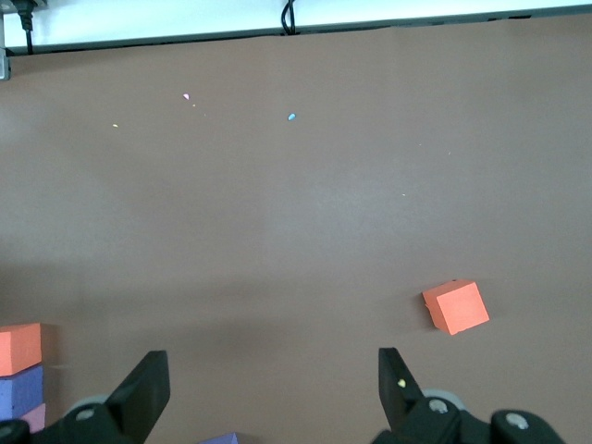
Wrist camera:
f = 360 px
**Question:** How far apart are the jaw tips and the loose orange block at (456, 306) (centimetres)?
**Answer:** about 42.6 cm

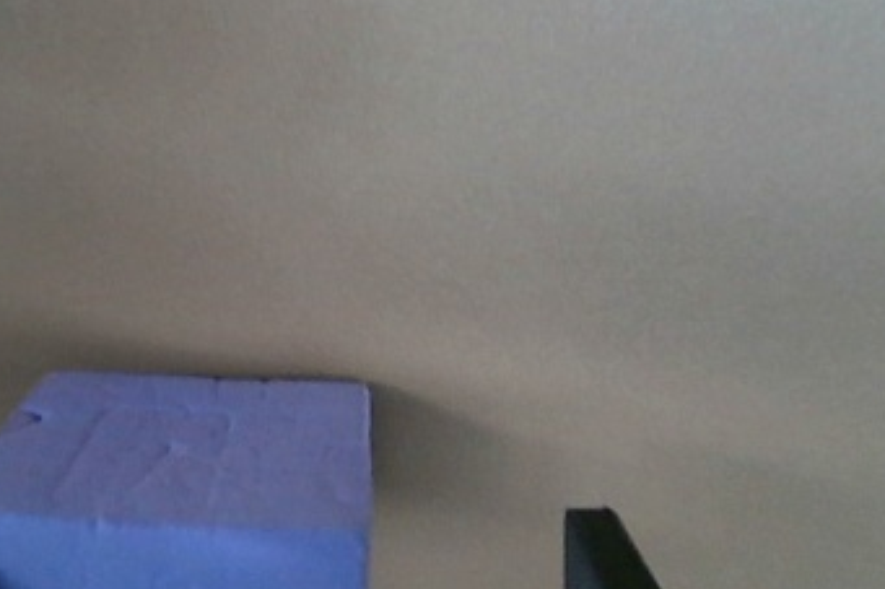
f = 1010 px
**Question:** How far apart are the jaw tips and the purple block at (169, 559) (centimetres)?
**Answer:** about 3.2 cm

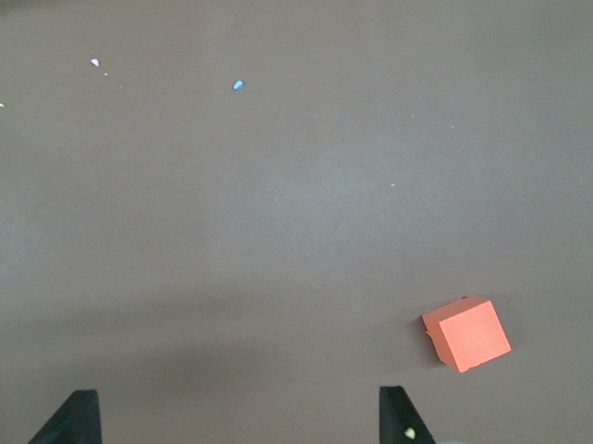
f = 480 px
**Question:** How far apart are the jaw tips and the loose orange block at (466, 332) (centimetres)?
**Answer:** about 41.0 cm

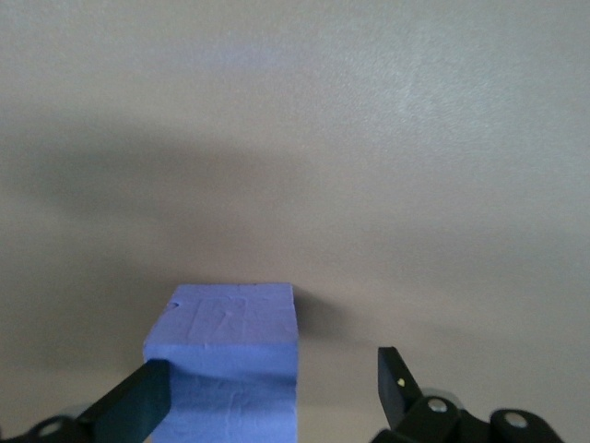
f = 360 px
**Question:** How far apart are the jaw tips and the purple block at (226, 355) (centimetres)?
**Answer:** about 3.2 cm

